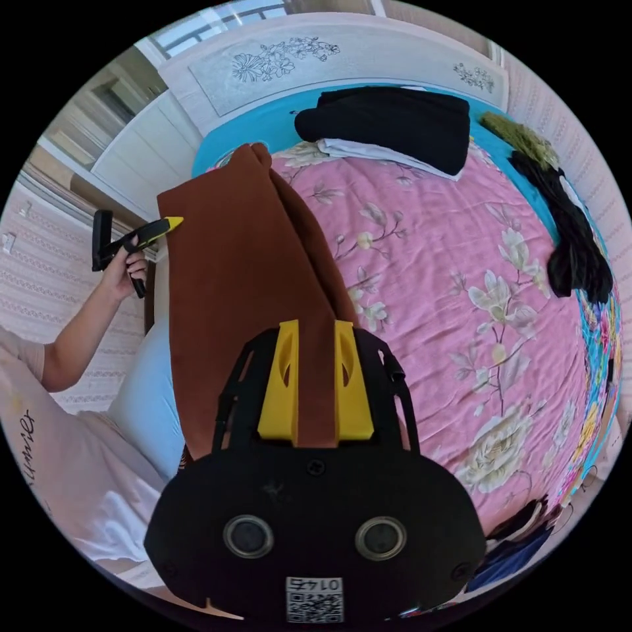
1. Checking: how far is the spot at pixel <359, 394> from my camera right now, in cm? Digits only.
7.3
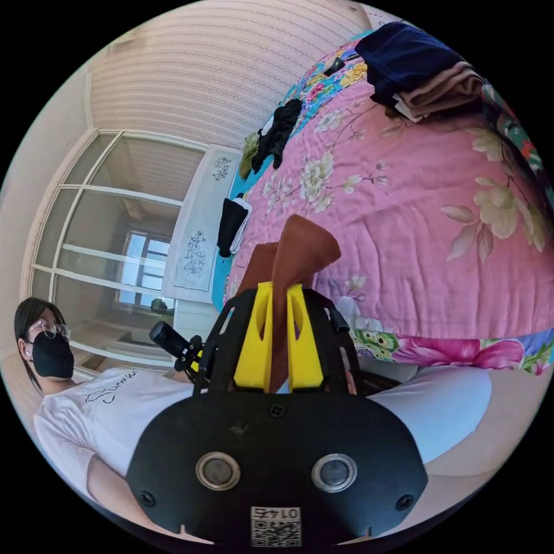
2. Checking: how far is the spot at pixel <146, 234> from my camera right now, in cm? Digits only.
132.0
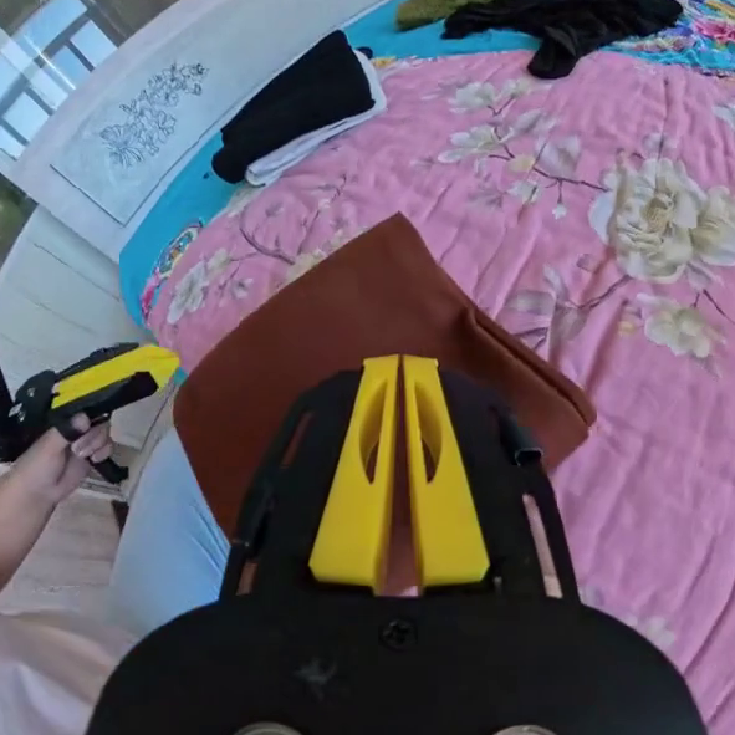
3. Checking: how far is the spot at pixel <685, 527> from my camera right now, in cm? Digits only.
14.4
